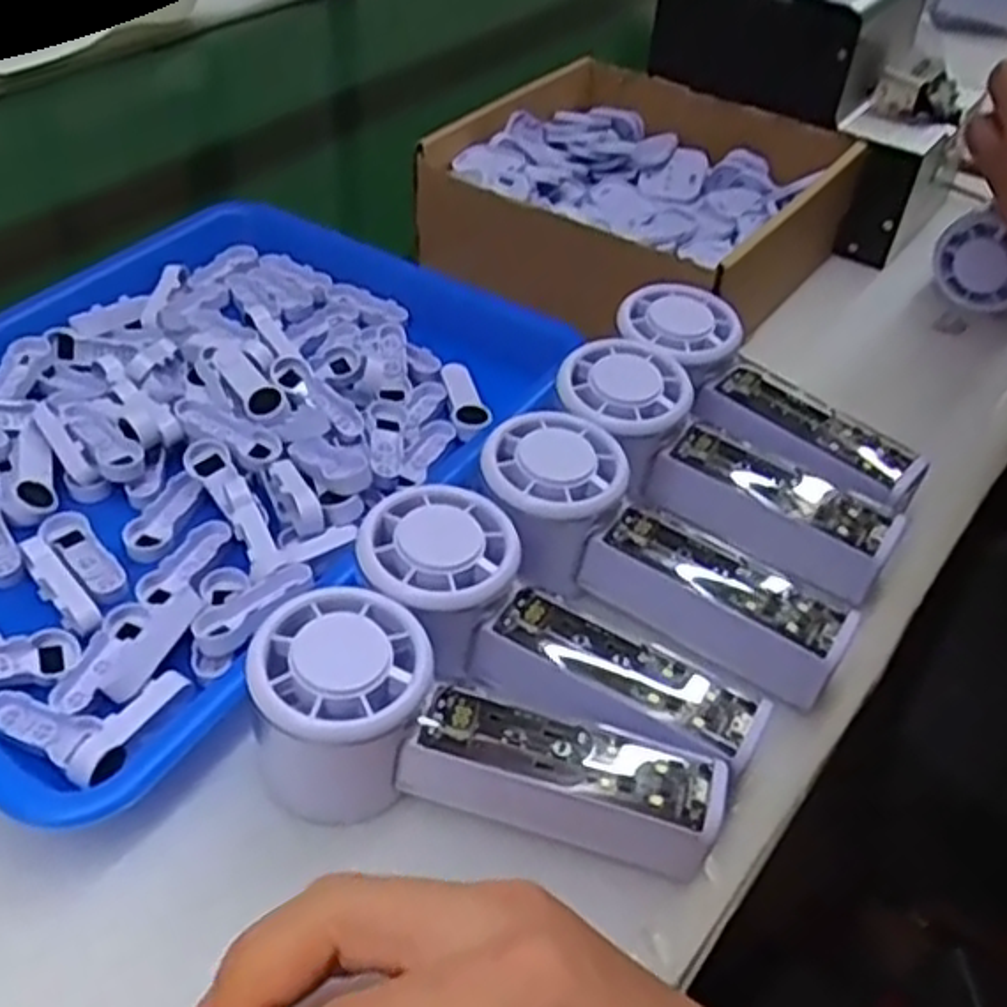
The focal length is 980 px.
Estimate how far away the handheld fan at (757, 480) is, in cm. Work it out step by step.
Edge pixels: (679, 430), (896, 542)
Physical span: about 10.4 cm
Span in the image = sqrt((896 - 679)^2 + (542 - 430)^2) = 244 px
Depth = focal length * physical span / span in the image = 980 * 10.4 / 244 = 41.8 cm
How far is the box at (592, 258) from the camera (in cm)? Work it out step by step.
Edge pixels: (419, 143), (819, 267)
Physical span: about 25.2 cm
Span in the image = sqrt((819 - 419)^2 + (267 - 143)^2) = 419 px
Depth = focal length * physical span / span in the image = 980 * 25.2 / 419 = 58.9 cm
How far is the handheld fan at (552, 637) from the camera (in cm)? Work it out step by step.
Edge pixels: (371, 508), (736, 774)
Physical span: about 15.8 cm
Span in the image = sqrt((736 - 371)^2 + (774 - 508)^2) = 452 px
Depth = focal length * physical span / span in the image = 980 * 15.8 / 452 = 34.3 cm
